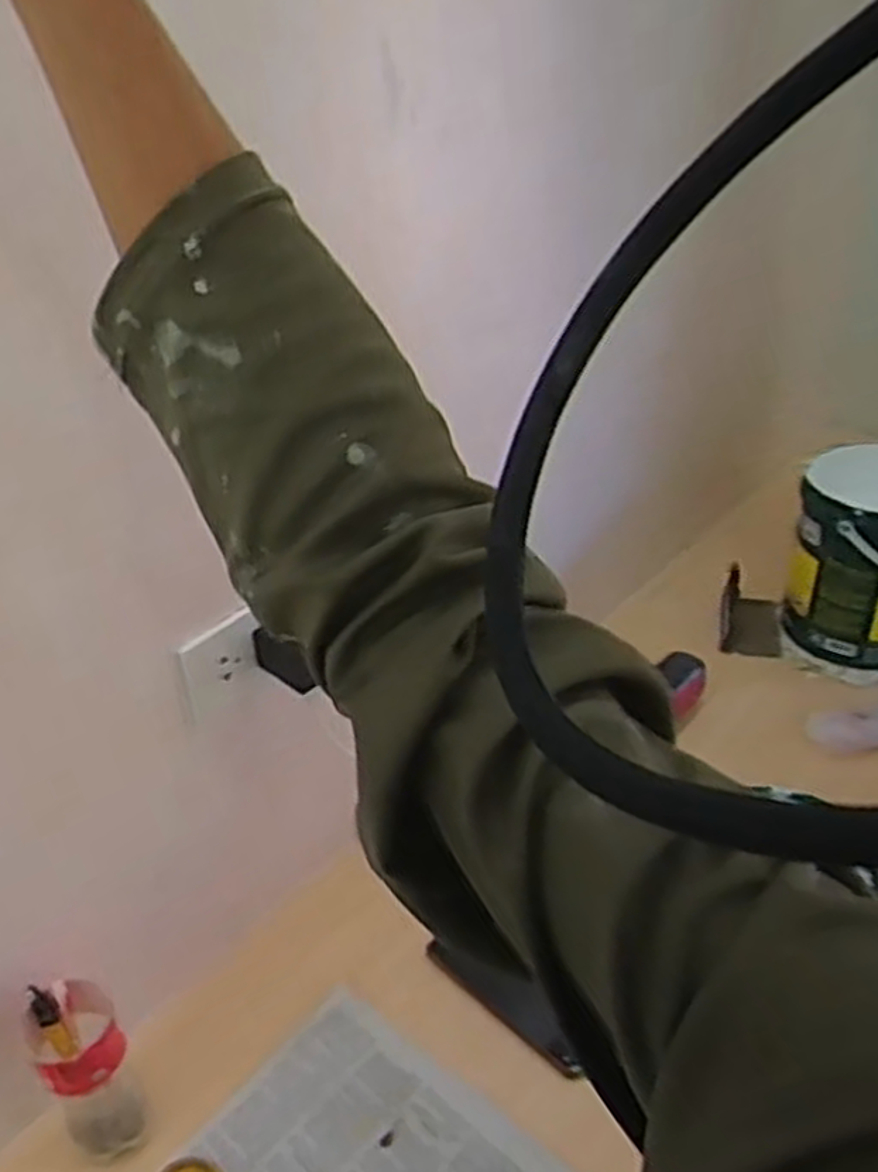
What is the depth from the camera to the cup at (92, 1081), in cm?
74.4
